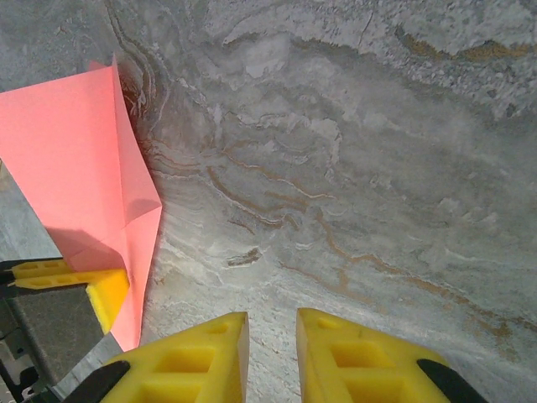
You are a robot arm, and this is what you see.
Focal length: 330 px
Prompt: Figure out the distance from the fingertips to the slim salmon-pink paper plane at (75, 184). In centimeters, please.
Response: 16.7 centimeters

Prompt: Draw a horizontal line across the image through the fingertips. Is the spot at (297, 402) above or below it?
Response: below

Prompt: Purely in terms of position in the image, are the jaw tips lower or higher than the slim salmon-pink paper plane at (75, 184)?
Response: lower

